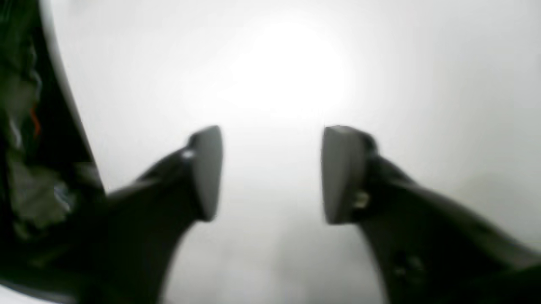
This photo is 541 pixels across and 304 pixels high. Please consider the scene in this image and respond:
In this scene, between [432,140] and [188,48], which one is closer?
[432,140]

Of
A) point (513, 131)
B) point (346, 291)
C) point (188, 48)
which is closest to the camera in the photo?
point (513, 131)

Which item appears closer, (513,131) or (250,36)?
(513,131)

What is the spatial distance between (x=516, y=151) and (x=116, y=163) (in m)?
0.499

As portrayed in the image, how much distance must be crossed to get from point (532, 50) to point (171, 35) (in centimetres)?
39.6

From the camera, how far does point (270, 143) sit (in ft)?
0.884

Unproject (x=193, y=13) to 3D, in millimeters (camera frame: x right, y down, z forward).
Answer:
(-112, -193, 312)

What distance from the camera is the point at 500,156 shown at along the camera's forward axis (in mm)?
192

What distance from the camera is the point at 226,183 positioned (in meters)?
0.294

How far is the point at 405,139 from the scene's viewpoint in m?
0.219

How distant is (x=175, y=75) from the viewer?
1.065 ft

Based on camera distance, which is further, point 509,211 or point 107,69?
point 107,69

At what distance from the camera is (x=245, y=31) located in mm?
281

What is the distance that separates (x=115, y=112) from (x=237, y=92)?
9.30 inches

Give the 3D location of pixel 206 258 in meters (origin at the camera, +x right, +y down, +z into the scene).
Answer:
(-0.093, 0.140, 0.307)

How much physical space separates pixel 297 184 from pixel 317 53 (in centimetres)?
14.5

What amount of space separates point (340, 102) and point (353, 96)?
14 mm

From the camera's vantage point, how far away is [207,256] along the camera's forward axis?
30.7 centimetres

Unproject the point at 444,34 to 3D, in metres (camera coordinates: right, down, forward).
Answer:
(0.154, -0.109, 0.206)

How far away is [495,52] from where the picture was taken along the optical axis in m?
0.193

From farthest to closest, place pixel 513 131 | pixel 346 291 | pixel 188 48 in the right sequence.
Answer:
pixel 188 48
pixel 346 291
pixel 513 131

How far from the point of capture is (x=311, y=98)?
0.251 m

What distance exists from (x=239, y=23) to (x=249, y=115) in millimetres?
116
